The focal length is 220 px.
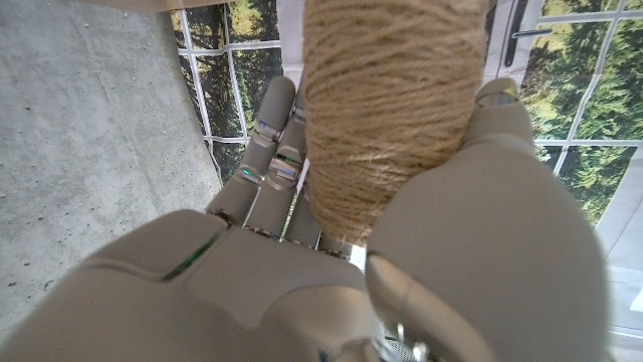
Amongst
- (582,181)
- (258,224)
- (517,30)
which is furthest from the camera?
(582,181)

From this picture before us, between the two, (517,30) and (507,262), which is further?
(517,30)

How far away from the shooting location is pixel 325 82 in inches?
2.83

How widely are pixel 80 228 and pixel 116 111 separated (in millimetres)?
228

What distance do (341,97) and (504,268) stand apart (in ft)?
0.187

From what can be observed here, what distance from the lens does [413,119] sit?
2.57 inches

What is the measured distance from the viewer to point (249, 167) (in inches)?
4.22

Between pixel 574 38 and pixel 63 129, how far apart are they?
2.977 ft

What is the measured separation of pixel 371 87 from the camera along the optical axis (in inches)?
2.56

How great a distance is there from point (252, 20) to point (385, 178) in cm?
55.9

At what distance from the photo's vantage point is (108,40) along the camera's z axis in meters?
0.451

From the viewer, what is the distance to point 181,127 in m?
0.631

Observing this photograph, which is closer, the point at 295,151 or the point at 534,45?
the point at 295,151

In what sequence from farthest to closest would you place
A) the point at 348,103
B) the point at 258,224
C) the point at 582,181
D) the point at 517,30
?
the point at 582,181
the point at 517,30
the point at 258,224
the point at 348,103

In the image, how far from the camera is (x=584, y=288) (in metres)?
0.040

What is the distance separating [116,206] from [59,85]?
0.725 ft

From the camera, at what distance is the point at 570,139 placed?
0.451 metres

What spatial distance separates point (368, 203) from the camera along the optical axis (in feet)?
0.251

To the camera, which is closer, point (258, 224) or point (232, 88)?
point (258, 224)

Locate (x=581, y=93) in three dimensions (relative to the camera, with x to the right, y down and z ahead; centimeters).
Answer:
(47.8, -16.6, 41.8)

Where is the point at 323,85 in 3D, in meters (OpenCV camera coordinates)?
(-0.001, -0.031, 0.073)

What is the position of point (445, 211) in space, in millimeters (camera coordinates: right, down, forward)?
(27, 5, 51)

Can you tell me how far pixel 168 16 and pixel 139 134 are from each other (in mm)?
260
